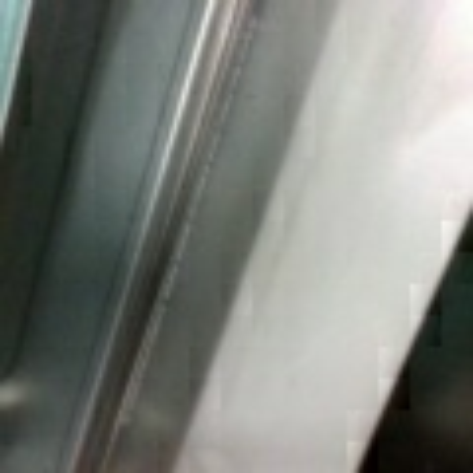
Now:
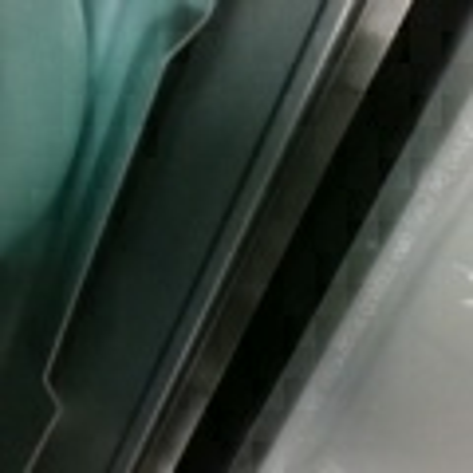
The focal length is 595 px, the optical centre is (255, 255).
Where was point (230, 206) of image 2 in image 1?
[147, 158]
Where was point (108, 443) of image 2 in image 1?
[69, 394]
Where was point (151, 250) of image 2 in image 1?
[88, 209]
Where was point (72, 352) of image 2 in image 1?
[32, 315]
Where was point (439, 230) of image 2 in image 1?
[331, 158]
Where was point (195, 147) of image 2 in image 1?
[113, 111]
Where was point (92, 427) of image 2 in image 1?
[55, 381]
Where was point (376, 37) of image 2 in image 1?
out of view
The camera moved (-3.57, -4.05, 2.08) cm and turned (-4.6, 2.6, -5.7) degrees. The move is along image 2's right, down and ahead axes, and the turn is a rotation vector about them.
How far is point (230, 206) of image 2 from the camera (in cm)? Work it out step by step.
Same point in image 1: (147, 158)
Lens distortion: small
Corrected for the turn = (147, 158) rotated by (4.6, -2.6, 5.7) degrees = (130, 95)
Disparity in y = 95 − 206 = -111 px
Pixels from centre = 95 − 255 = -160 px
Depth = (focal length × move down − pixels from centre × move ahead) / disparity = (595 × (-4.05) − (-160) × 2.08) / (-111) = (-2409.75 − (-332.8)) / (-111) = -2076.95 / (-111) = 18.7 cm
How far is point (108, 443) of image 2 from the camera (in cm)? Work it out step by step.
Same point in image 1: (69, 394)
Lens distortion: small
Corrected for the turn = (69, 394) rotated by (4.6, -2.6, 5.7) degrees = (31, 326)
Disparity in y = 326 − 443 = -117 px
Pixels from centre = 326 − 255 = 71 px
Depth = (focal length × move down − pixels from centre × move ahead) / disparity = (595 × (-4.05) − 71 × 2.08) / (-117) = (-2409.75 − 147.68) / (-117) = -2557.43 / (-117) = 21.9 cm
